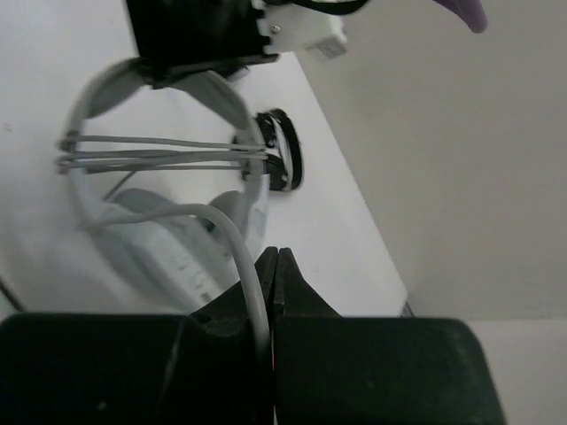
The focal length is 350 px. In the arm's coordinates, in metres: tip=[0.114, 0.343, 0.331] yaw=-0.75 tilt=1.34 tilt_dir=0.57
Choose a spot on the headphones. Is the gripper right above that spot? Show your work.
Headphones: pixel (174, 256)
Going straight down, the gripper lands at: (153, 283)
Error right in the image: about 0.007 m
Error up in the image: about 0.017 m
Image right, in the arm's axes = (cos(yaw), sin(yaw)) = (cos(-0.75), sin(-0.75)) = (0.732, -0.682)
Image up, in the arm's axes = (-sin(yaw), cos(yaw)) = (0.682, 0.732)
Move = error right * image right + error up * image up = 0.007 * (0.732, -0.682) + 0.017 * (0.682, 0.732) = (0.017, 0.008) m
Goal = tip + move = (0.114, 0.343) + (0.017, 0.008) = (0.131, 0.351) m
Length of the move = sqrt(0.017^2 + 0.008^2) = 0.019 m
Lined up (within 0.02 m)? 0.019 < 0.02, so yes
